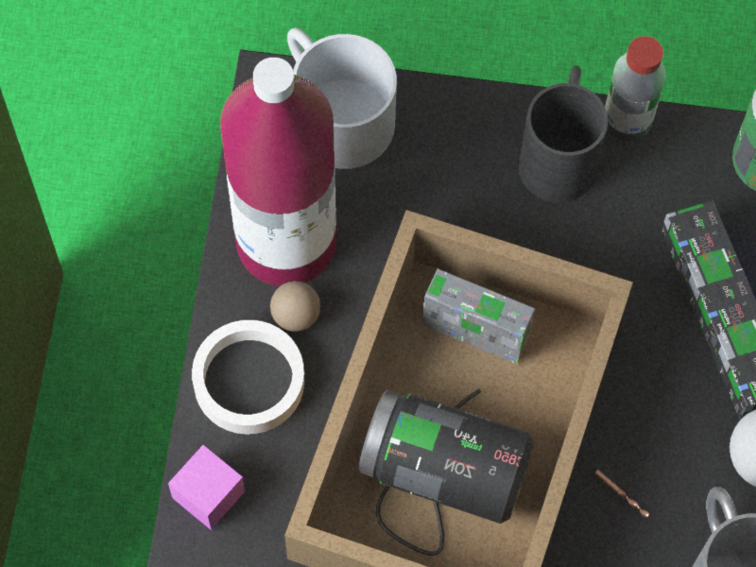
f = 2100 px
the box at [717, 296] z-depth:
1.79 m
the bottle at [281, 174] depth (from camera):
1.62 m
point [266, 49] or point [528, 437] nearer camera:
Point [528, 437]
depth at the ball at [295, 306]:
1.78 m
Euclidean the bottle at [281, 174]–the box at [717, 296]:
0.41 m
